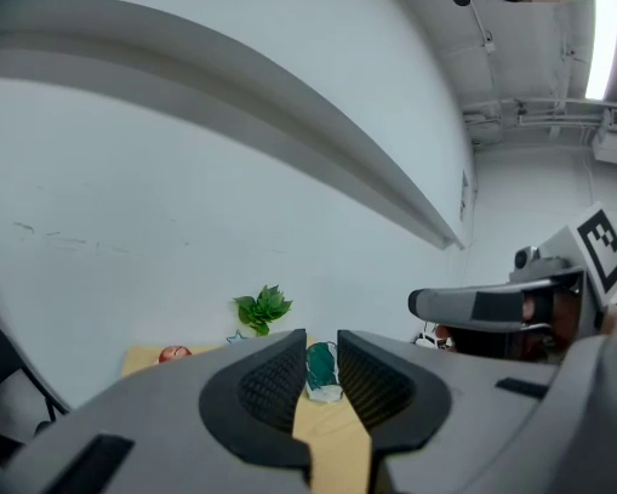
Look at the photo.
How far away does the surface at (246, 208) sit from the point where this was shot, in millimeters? 516 millimeters.
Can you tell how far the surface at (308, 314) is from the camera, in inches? 28.2 inches.
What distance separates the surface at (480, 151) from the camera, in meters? 2.089 meters.
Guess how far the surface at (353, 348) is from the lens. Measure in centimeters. 9.4 centimeters.
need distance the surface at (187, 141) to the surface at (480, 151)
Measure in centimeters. 386.0 centimeters.
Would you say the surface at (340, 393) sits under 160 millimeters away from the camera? Nope.
